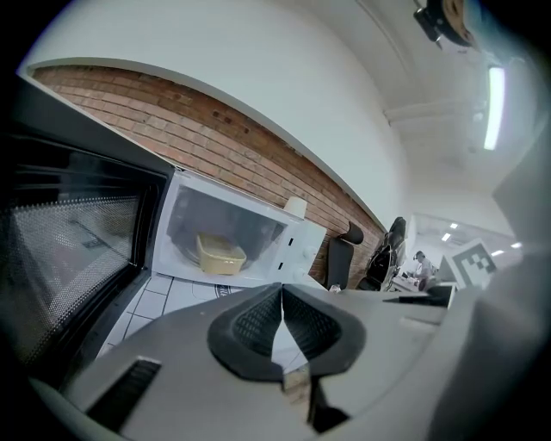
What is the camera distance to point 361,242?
115.7cm

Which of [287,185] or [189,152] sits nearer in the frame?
[189,152]

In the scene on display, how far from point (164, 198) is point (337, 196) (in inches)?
47.02

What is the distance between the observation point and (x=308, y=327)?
0.234 ft

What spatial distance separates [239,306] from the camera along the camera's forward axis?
0.07 m

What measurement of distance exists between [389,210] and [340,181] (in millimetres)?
1328

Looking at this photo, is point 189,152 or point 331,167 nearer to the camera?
point 189,152

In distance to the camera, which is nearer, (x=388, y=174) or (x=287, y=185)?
(x=287, y=185)

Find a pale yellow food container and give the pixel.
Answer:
(219, 255)

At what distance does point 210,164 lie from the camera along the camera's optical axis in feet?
2.01

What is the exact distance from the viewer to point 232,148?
0.64 metres

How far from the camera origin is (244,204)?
0.952 feet

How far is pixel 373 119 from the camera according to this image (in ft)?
3.38

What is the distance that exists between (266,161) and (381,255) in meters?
1.80

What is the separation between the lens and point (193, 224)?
1.505 ft

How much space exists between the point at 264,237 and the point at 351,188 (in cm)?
92.6

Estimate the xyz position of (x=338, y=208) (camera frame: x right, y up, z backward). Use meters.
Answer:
(0.579, 0.110, -1.152)

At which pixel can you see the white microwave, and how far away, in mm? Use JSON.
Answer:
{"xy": [298, 250], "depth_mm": 354}

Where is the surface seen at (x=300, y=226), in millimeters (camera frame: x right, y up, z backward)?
(67, -19, -374)
